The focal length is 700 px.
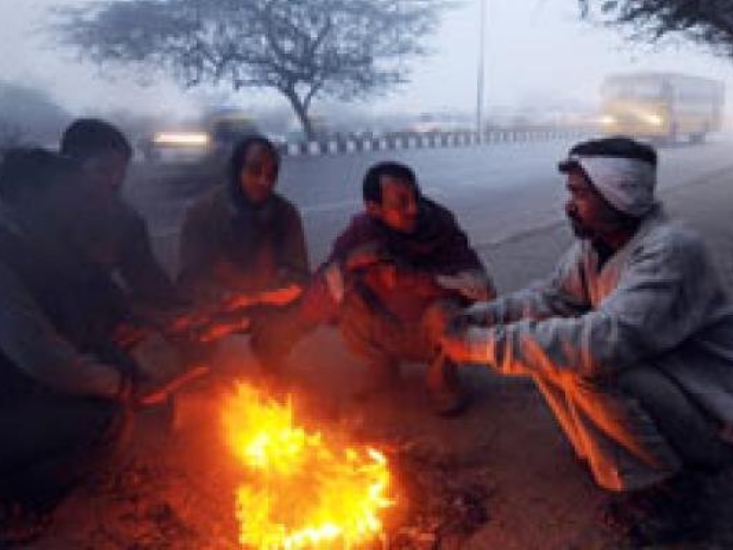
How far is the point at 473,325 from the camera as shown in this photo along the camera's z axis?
336 centimetres

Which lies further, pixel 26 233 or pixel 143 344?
pixel 143 344

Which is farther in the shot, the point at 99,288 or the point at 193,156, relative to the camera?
the point at 193,156

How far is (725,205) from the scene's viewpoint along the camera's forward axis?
1279 centimetres

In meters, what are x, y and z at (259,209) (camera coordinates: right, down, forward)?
(-0.69, -0.42, 4.46)

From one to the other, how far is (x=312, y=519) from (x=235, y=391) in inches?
49.9

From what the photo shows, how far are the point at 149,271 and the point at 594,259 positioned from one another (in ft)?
8.96

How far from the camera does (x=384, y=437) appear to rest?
12.1 feet

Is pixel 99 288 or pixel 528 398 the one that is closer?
pixel 99 288

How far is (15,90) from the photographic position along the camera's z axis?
16.2 metres

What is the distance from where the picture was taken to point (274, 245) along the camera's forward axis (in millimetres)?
4591

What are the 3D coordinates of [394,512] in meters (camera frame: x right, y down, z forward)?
(0.11, 1.00, 2.93)

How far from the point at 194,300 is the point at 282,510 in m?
1.88

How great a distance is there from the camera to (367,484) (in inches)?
115

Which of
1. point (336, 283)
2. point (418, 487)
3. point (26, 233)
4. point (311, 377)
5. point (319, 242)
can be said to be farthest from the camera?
point (319, 242)

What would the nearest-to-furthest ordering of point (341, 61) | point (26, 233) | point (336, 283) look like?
point (26, 233)
point (336, 283)
point (341, 61)

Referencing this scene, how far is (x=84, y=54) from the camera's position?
25.3 m

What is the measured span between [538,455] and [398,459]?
2.31 ft

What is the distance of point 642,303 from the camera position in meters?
2.57

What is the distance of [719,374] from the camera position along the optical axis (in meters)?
2.75

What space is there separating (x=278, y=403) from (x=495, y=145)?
32.8m

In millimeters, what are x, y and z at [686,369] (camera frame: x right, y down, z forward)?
(1218, 359, 2723)

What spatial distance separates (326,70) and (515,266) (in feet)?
66.0
